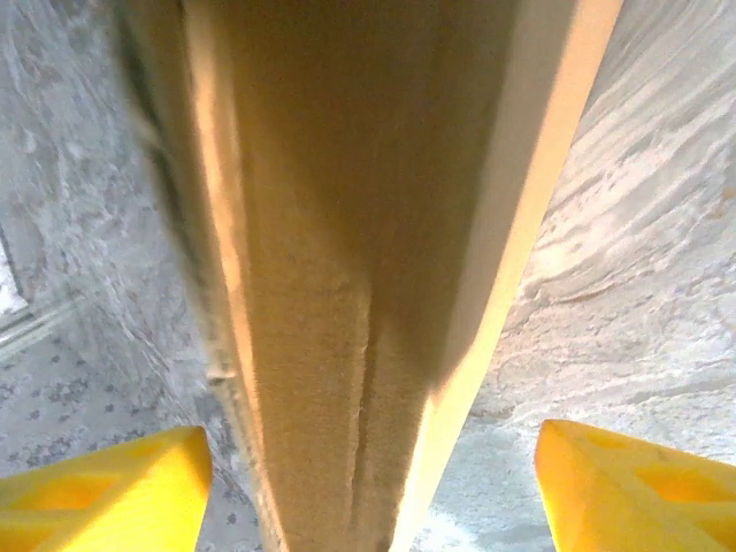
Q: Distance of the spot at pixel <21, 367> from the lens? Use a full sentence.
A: The z-distance from the camera to the spot at pixel <21, 367> is 62.6 cm.
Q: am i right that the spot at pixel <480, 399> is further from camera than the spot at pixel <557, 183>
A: yep
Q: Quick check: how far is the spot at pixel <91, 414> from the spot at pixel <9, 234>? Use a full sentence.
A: Going straight from the spot at pixel <91, 414> to the spot at pixel <9, 234> covers 26.0 cm.
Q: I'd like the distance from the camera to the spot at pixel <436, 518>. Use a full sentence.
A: The camera sees the spot at pixel <436, 518> at a depth of 34.3 cm.
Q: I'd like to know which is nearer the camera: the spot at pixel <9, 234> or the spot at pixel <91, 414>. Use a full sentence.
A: Comparing the spot at pixel <9, 234> with the spot at pixel <91, 414>, the nearer to the camera is the spot at pixel <9, 234>.
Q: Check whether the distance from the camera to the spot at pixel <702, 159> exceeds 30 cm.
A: nope
